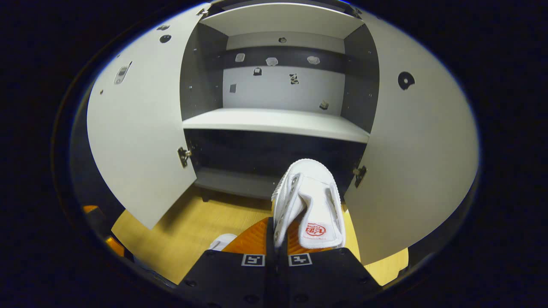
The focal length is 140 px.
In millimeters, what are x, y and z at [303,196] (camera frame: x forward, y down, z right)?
(121, 41, 27)

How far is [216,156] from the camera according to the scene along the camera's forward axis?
0.513m

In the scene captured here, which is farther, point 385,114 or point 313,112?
point 313,112

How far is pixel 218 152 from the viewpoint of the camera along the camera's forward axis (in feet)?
1.773

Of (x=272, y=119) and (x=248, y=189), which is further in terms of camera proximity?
(x=248, y=189)

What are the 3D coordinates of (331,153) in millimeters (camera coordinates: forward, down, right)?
(522, -17, 229)

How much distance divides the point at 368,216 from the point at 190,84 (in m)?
0.573

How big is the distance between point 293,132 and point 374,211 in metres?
0.237

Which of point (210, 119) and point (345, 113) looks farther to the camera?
point (345, 113)

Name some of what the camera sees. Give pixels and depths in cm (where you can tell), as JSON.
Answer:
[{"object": "open shoe cabinet", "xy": [274, 122], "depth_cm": 29.3}, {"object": "white canvas shoe", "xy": [309, 205]}, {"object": "dark lowest shelf", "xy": [231, 182], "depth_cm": 38.4}]

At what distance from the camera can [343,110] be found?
0.448 meters

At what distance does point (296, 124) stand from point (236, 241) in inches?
10.41

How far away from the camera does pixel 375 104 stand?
0.222 m

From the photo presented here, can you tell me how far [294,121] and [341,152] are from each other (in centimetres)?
21.8

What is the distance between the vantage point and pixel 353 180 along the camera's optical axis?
0.292 m

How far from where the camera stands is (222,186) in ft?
1.188

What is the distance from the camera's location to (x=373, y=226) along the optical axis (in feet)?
0.546

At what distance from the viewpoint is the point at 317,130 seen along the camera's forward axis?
0.255 metres
